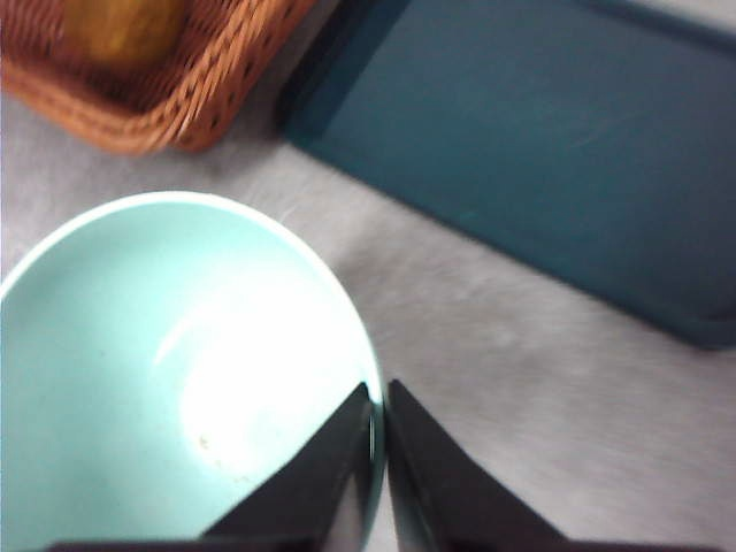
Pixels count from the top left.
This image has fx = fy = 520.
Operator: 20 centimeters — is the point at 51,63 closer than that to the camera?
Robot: No
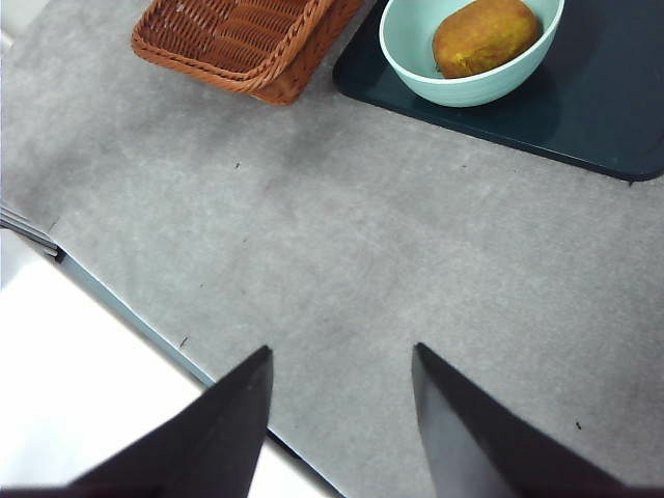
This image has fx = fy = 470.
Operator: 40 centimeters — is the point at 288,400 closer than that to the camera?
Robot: Yes
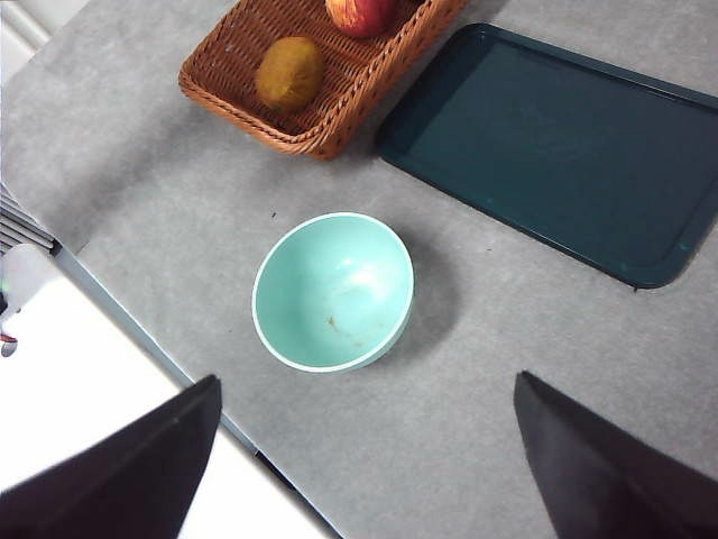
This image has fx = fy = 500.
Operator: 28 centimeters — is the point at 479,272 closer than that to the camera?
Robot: No
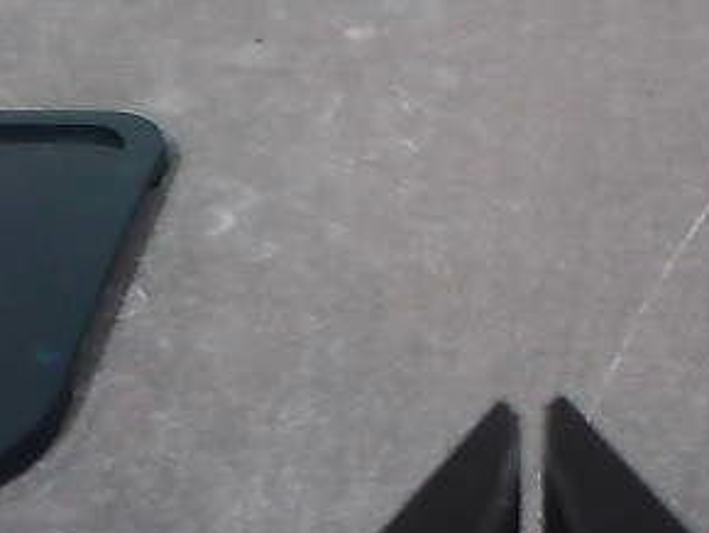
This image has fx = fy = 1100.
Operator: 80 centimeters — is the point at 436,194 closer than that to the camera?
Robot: Yes
